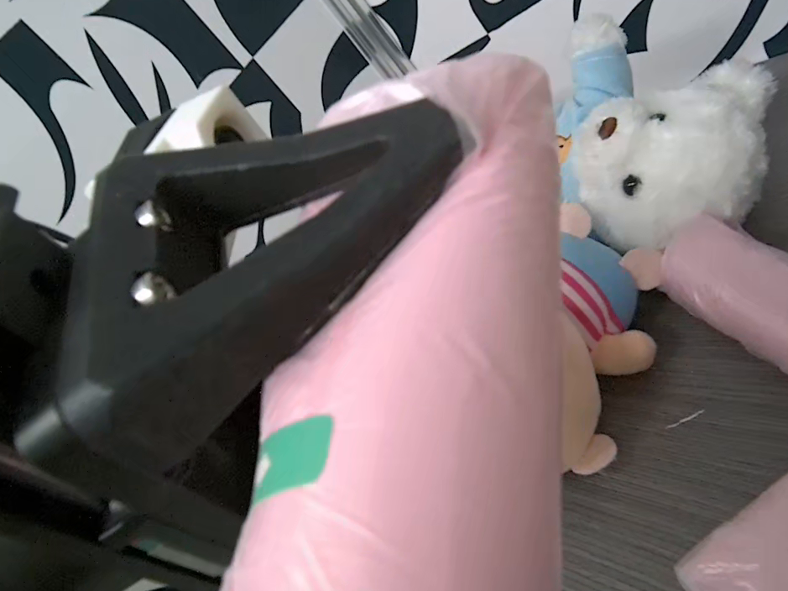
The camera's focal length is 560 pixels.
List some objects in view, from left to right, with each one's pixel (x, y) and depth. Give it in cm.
- plush doll: [598, 293], 36.9 cm
- plush doll: [643, 167], 36.7 cm

